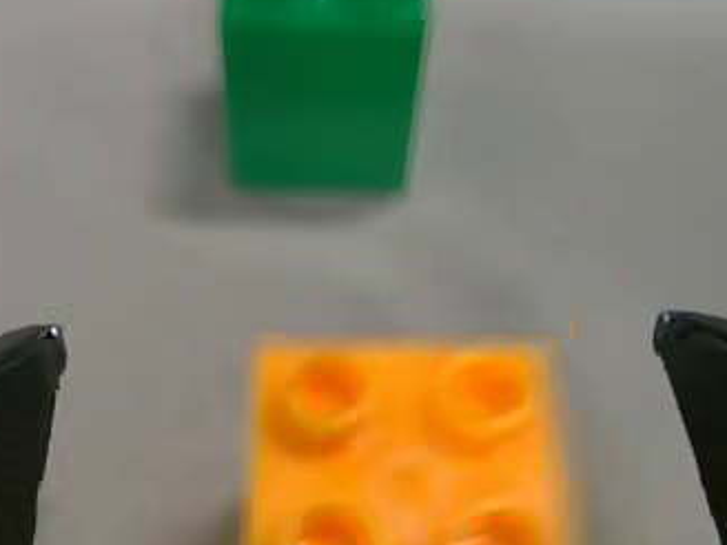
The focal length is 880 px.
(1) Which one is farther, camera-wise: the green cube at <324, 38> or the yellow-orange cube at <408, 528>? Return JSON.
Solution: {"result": "green cube"}
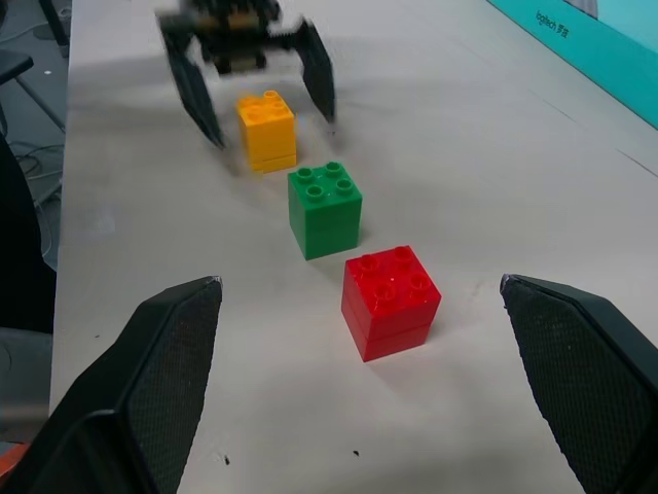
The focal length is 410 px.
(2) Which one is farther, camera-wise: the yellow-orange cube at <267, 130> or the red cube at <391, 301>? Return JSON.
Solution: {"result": "yellow-orange cube"}
